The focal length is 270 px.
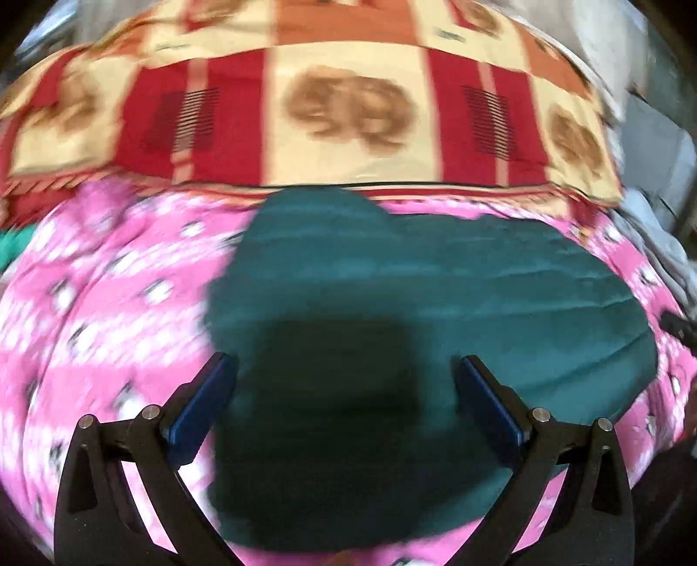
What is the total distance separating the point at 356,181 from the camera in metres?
0.387

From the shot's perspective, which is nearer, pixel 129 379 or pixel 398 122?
pixel 129 379

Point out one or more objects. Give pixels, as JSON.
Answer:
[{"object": "dark green puffer jacket", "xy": [436, 296]}, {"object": "pink penguin blanket", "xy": [109, 305]}]

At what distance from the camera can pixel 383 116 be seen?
35.8 centimetres

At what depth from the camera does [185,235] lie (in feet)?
1.105

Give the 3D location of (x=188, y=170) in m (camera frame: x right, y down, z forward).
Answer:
(-0.237, -0.174, 0.330)

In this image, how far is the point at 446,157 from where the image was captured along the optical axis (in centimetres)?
38.7

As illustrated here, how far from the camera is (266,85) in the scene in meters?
0.332

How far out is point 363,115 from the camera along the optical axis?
0.356m

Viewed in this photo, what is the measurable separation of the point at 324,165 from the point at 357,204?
0.184 m

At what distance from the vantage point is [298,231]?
0.200m

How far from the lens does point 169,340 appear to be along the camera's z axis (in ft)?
0.634

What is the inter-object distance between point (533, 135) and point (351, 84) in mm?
373

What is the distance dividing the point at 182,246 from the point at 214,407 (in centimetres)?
30.2

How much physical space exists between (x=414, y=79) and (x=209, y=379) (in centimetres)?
48.9

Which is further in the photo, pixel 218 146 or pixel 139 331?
pixel 218 146

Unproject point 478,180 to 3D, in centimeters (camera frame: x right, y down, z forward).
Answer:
(23.3, -18.5, 40.6)

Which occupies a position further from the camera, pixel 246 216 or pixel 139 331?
pixel 246 216
